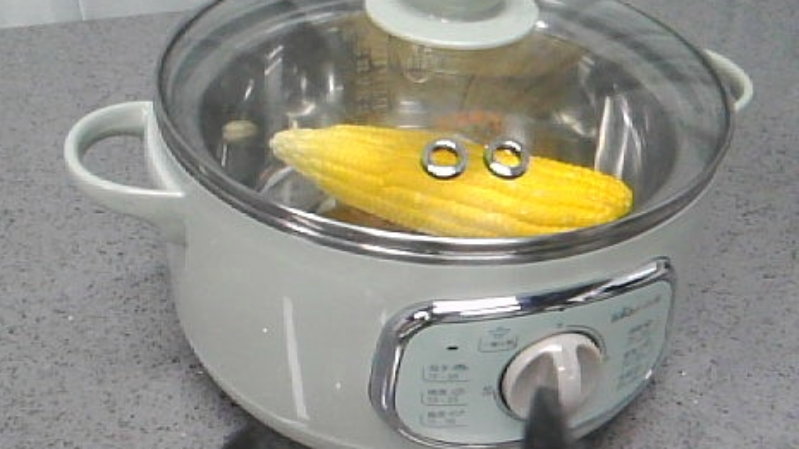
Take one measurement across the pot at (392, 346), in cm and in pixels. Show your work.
Actual size ≈ 23.7 cm
Opposite edges: (164, 53), (667, 339)
Size in pixels = √((667 − 164)² + (339 − 53)²) = 579 px
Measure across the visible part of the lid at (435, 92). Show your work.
Actual size ≈ 23.2 cm
Opposite edges: (157, 92), (725, 92)
Size in pixels = 725 − 157 = 568 px
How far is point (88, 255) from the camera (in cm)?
46.7
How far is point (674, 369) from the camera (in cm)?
42.7
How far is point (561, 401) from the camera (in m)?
0.304
